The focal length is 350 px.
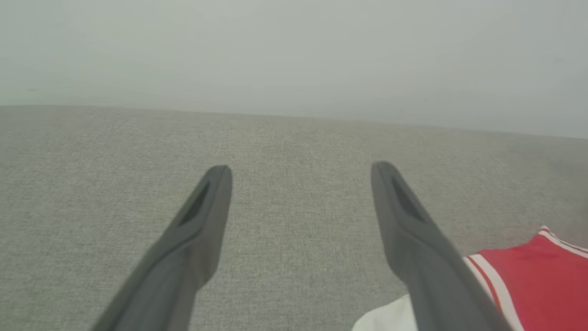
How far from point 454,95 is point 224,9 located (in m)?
0.433

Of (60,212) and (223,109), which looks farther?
(223,109)

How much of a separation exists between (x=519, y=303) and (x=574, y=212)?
161 millimetres

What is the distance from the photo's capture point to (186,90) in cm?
61.3

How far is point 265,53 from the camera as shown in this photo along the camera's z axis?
57.9 centimetres

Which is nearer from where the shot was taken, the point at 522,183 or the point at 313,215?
the point at 313,215

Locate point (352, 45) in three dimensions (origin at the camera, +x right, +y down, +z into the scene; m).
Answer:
(0.098, -0.201, 0.576)

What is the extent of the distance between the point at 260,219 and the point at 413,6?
0.450 m

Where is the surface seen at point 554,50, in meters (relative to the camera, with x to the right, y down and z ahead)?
(0.474, -0.210, 0.593)

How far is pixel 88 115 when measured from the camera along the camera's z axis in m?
0.427

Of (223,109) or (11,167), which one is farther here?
(223,109)

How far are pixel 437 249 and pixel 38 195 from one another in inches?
12.84

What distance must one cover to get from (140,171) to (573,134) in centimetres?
82.7

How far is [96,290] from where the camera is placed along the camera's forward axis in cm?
23.1

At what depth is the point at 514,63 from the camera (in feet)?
1.986

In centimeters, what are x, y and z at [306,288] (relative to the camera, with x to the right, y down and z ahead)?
(0.9, 8.2, 23.9)

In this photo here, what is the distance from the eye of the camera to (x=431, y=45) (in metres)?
0.581

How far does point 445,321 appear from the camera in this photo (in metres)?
0.062

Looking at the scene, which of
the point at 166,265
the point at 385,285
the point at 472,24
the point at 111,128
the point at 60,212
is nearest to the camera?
the point at 166,265

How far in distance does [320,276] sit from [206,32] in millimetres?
451

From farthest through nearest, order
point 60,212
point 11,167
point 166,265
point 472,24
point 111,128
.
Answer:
point 472,24
point 111,128
point 11,167
point 60,212
point 166,265

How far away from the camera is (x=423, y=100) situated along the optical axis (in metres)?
0.641

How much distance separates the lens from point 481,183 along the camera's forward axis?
1.150 ft
